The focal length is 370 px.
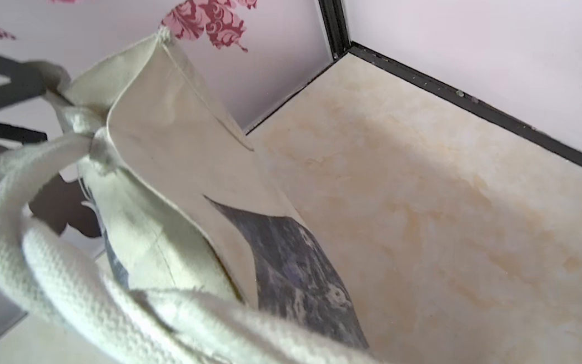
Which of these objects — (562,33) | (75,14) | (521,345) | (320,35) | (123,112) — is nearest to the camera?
(123,112)

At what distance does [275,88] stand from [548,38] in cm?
45.2

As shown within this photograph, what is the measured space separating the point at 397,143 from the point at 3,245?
1.523 feet

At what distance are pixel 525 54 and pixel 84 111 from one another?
1.570 feet

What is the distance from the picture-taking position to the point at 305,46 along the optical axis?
2.321 ft

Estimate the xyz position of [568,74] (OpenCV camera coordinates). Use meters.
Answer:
(0.339, -0.124, 0.408)

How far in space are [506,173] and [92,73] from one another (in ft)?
1.444

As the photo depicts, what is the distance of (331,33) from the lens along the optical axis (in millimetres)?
709

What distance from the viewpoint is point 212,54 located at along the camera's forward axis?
2.018 feet

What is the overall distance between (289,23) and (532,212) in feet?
1.591

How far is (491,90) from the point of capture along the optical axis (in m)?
0.512

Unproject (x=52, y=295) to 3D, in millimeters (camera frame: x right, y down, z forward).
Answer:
(-73, 34, 130)

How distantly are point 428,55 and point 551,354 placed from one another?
1.421ft

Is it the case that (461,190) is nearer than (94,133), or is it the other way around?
(94,133)

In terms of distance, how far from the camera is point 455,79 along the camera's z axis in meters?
0.559

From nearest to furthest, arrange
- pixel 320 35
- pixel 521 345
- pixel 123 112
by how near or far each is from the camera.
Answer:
pixel 123 112, pixel 521 345, pixel 320 35

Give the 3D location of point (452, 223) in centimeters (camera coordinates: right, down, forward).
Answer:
(19.7, 4.7, 42.8)

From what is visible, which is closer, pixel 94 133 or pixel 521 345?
pixel 94 133

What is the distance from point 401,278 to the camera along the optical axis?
0.411 metres

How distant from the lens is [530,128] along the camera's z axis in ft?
1.554

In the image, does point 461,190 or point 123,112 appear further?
point 461,190

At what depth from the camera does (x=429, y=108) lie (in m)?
0.543

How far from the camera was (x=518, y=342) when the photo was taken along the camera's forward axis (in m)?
0.333
